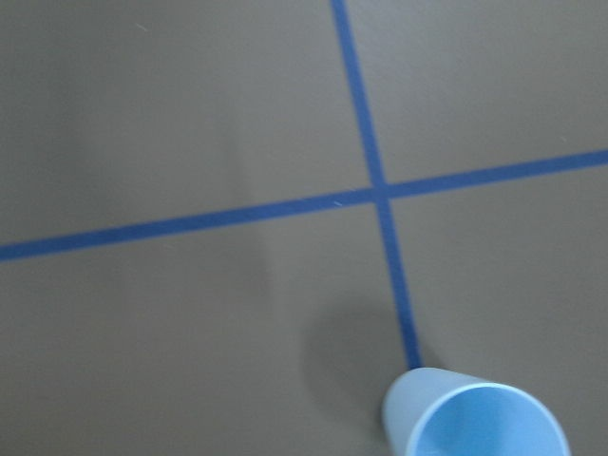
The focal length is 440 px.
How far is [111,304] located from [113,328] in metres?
0.015

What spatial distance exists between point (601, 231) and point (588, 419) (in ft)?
0.419

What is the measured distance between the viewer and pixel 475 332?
0.963 ft

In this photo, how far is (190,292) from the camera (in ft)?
0.927

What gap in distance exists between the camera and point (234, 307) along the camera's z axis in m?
0.284

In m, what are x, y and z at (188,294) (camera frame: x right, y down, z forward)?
(-0.074, 0.041, 0.282)

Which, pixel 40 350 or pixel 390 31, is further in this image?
pixel 390 31

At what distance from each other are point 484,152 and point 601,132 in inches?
3.50

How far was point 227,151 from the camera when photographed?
0.942 ft

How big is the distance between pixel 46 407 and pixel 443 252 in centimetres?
26.6

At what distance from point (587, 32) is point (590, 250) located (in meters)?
0.149

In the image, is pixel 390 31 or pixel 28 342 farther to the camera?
pixel 390 31

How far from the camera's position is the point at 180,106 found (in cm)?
28.8

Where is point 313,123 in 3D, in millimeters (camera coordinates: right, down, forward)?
(7, -71, 292)

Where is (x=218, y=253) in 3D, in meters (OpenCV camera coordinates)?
(-0.055, 0.015, 0.284)

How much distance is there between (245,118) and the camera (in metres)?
0.290

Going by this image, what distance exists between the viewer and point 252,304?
0.933ft

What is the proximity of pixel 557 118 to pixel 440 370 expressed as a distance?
0.192 meters

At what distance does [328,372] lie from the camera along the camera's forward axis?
0.922 ft

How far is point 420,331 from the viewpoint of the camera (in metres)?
0.289
